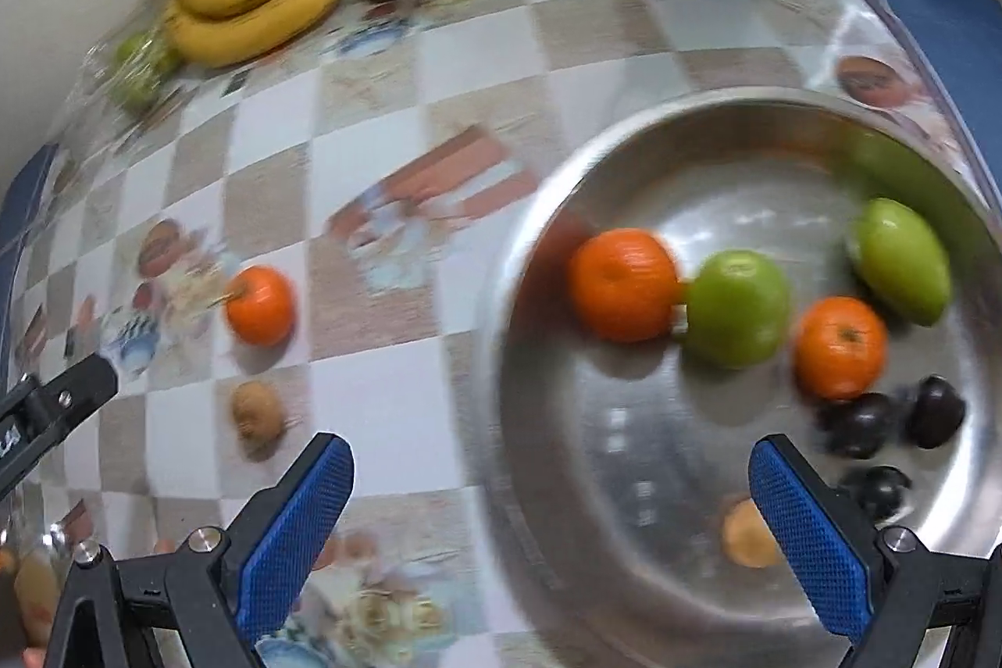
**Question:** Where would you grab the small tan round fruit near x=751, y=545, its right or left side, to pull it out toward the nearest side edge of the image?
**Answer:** right

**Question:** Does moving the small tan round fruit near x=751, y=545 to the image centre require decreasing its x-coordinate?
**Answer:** yes

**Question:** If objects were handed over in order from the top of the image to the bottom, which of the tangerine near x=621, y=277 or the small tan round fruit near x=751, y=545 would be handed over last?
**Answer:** the small tan round fruit

